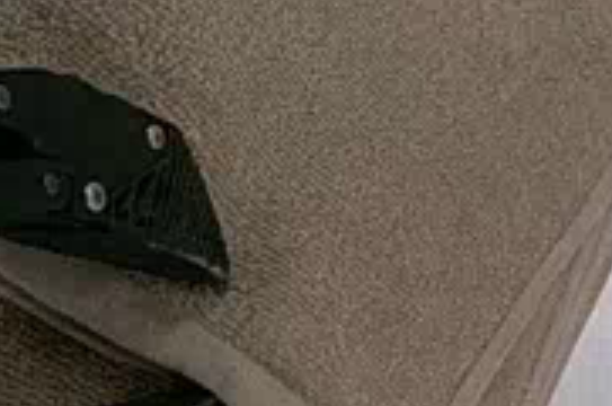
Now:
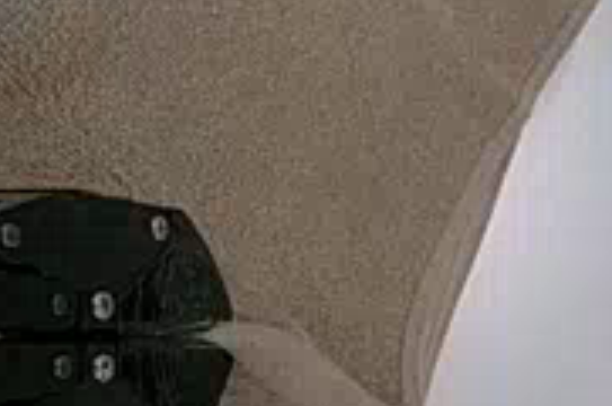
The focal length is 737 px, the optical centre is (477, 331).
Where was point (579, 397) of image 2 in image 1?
out of view
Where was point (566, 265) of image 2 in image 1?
out of view
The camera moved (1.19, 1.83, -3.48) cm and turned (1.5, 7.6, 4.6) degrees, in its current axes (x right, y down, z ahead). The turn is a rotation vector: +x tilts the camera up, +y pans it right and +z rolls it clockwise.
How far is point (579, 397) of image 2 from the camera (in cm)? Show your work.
Same point in image 1: out of view, so can't triangulate
Depth ~ 38.0 cm
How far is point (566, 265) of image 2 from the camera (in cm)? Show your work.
Same point in image 1: out of view, so can't triangulate
Depth ~ 37.7 cm
